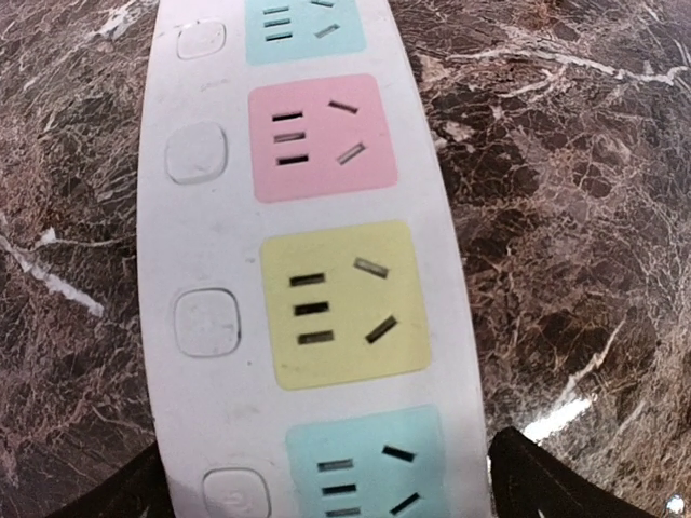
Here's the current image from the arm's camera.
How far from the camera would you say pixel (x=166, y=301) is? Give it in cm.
7.9 centimeters
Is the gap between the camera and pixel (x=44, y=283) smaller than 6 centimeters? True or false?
false
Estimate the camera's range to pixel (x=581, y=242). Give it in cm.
11.3 centimeters
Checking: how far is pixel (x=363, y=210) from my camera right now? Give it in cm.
8.3 centimeters
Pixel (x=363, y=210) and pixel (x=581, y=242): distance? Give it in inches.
3.4 inches
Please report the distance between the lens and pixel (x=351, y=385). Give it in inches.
3.0 inches
